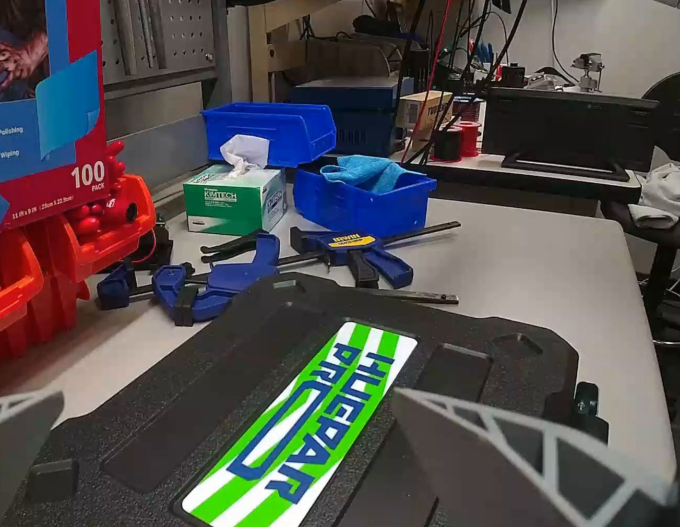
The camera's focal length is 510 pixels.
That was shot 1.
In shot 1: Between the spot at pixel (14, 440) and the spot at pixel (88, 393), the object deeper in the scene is the spot at pixel (88, 393).
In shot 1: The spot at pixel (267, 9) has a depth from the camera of 104 centimeters.
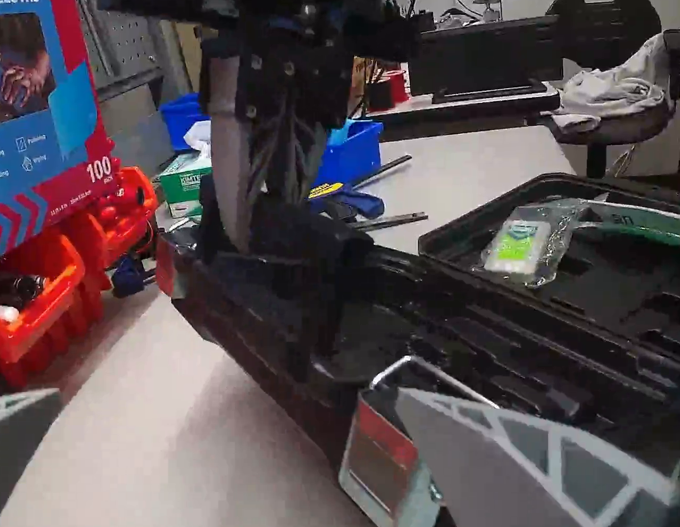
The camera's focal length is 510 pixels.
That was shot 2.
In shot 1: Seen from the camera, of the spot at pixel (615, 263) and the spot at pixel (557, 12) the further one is the spot at pixel (557, 12).
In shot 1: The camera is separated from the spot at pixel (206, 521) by 18 centimeters.
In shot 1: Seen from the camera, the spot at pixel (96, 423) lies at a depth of 22 centimeters.
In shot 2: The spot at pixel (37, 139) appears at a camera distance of 34 centimeters.
